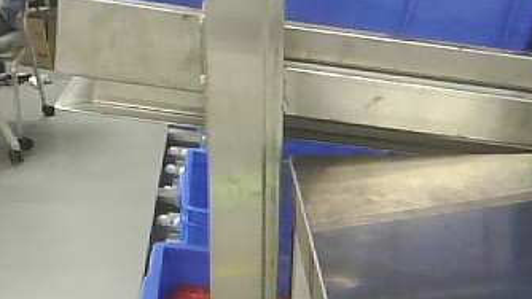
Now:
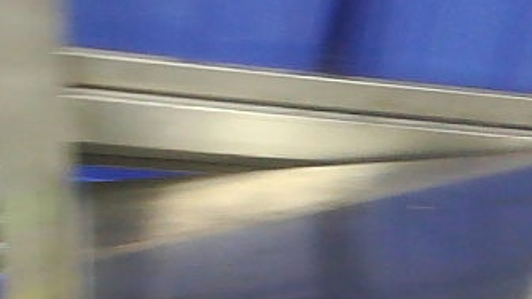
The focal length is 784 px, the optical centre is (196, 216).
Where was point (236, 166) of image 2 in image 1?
[442, 148]
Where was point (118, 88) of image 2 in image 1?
[326, 63]
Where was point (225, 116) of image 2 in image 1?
[434, 96]
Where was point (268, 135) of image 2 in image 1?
[478, 117]
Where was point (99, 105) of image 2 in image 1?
[307, 79]
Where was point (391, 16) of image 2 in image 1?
out of view
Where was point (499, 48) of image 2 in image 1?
out of view
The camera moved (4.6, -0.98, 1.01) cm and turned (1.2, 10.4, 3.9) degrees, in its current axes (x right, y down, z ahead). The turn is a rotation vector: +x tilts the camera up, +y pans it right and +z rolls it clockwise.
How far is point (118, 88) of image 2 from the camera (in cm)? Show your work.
In image 1: (326, 63)
Lens distortion: small
Without the rotation = (326, 63) rotated by (-1.2, -10.4, -3.9) degrees = (172, 78)
Parallax in x = 172 − 118 = 54 px
Pixels from centre = 172 − 196 = -24 px
Depth = (focal length × move right − pixels from centre × move ahead) ÷ parallax = (784 × 4.6 − (-24) × 1.01) ÷ 54 = (3606.4 − (-24.24)) ÷ 54 = 3630.64 ÷ 54 = 67.2 cm
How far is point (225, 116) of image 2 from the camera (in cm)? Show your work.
In image 1: (434, 96)
Lens distortion: small
Without the rotation = (434, 96) rotated by (-1.2, -10.4, -3.9) degrees = (277, 106)
Parallax in x = 277 − 225 = 52 px
Pixels from centre = 277 − 196 = 81 px
Depth = (focal length × move right − pixels from centre × move ahead) ÷ parallax = (784 × 4.6 − 81 × 1.01) ÷ 52 = (3606.4 − 81.81) ÷ 52 = 3524.59 ÷ 52 = 67.8 cm
